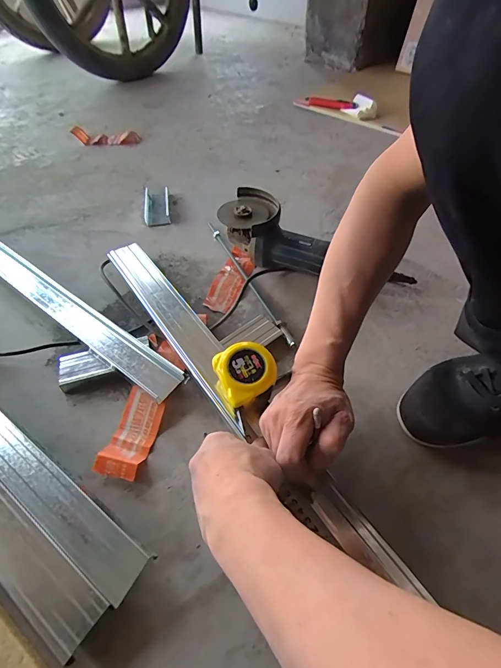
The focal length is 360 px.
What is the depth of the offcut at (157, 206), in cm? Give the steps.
Endpoints: (165, 186), (165, 225)
True size ≈ 8.3 cm
Size in pixels = 225 - 186 = 39 px
Depth = focal length × true size / size in pixels = 360 × 8.3 / 39 = 76.6 cm
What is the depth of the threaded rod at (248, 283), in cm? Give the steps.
Endpoints: (211, 224), (212, 332)
True size ≈ 18.4 cm
Size in pixels = √((212 - 211)² + (332 - 224)²) = 108 px
Depth = focal length × true size / size in pixels = 360 × 18.4 / 108 = 61.3 cm
